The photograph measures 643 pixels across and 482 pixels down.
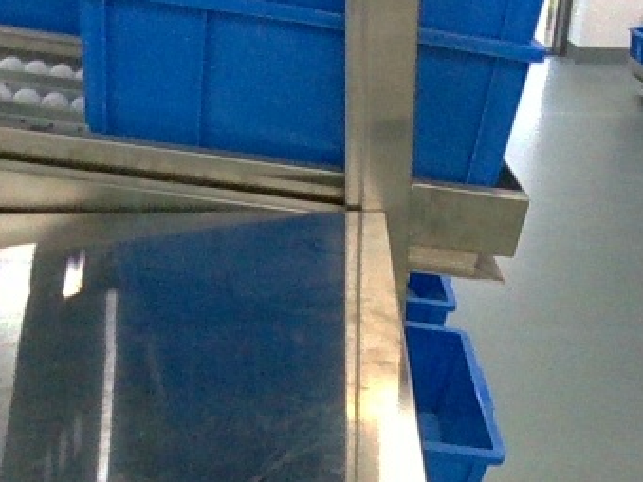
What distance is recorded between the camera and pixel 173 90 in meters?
0.824

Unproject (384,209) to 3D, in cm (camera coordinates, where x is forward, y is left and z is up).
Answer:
(76.3, -6.2, 3.0)

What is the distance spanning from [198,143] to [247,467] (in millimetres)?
499

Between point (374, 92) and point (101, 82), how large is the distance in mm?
301

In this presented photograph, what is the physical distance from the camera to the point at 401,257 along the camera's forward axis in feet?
2.581

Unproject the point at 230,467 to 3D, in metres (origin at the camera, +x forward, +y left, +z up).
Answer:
(0.412, 0.050, -0.126)

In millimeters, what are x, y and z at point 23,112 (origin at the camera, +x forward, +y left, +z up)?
(961, 364, 155)

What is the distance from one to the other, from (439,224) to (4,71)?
0.669 meters

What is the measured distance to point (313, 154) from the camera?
836 mm

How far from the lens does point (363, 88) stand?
2.344ft

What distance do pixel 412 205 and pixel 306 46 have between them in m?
0.194

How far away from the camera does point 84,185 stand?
77.6cm

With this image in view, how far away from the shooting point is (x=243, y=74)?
810 mm

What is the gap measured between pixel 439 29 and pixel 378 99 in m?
0.116

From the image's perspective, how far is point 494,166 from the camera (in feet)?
2.724

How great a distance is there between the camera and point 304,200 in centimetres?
80.0

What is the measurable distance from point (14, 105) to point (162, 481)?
71.3 cm

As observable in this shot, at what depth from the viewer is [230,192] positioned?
798 mm
